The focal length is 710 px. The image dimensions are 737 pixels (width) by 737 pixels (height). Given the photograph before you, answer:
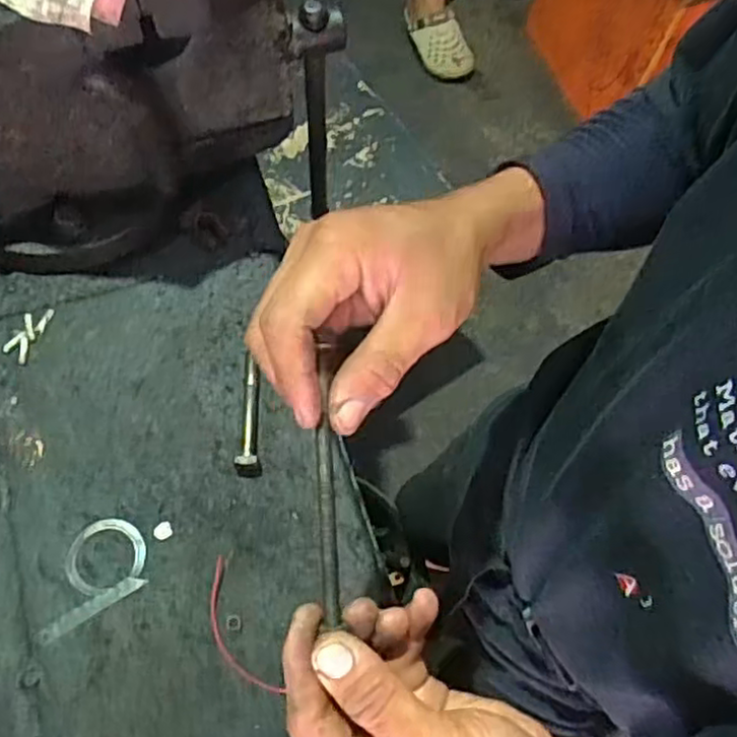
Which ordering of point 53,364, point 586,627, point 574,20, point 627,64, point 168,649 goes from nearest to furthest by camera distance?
point 586,627, point 168,649, point 53,364, point 627,64, point 574,20

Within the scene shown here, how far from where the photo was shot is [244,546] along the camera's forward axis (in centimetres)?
61.0

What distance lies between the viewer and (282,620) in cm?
57.9

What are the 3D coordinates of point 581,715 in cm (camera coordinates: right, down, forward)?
(15.0, 24.4, 49.7)

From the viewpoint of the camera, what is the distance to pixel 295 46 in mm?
668

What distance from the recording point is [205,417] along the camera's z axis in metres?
0.644

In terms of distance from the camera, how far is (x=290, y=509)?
24.63 inches

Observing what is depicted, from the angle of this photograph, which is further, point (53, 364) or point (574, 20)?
point (574, 20)

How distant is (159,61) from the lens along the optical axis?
23.67 inches

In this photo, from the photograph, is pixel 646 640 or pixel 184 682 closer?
pixel 646 640

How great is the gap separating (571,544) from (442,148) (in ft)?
5.103

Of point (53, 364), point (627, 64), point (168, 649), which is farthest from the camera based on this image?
point (627, 64)

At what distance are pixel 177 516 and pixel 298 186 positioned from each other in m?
0.697

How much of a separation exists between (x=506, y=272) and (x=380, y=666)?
23.4cm

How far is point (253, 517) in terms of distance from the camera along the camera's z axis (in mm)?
622

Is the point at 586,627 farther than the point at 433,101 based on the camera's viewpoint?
No

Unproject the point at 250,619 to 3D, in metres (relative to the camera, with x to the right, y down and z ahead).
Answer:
(-0.097, 0.205, 0.577)

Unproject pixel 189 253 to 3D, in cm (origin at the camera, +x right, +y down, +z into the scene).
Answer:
(-18.2, -11.7, 71.6)

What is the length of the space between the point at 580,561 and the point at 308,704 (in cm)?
18.4

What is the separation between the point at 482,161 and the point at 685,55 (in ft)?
4.885

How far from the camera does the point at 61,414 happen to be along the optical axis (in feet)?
2.107

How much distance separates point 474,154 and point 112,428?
142.6cm

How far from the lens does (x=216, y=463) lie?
634 millimetres
